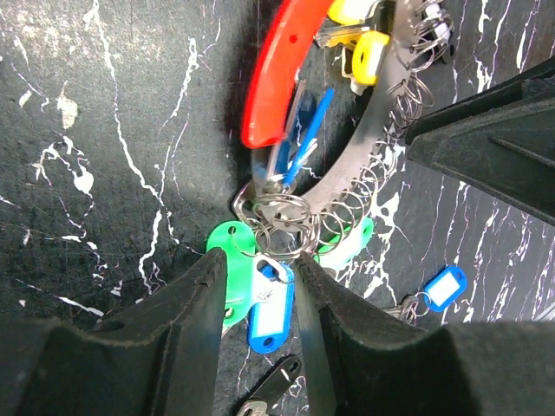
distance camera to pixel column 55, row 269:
11.9 centimetres
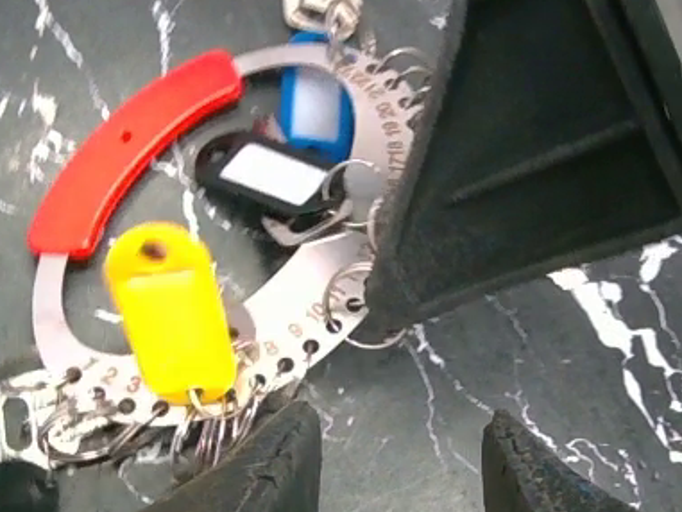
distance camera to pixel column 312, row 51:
25.4 centimetres
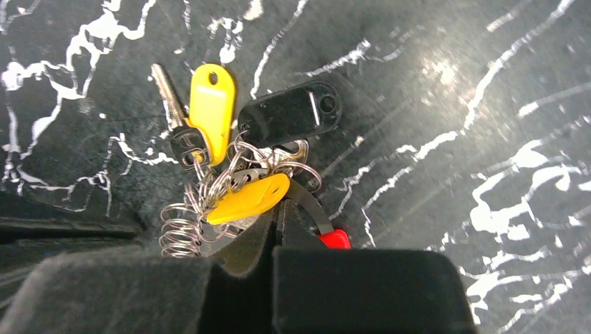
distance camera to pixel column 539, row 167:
11.8 centimetres
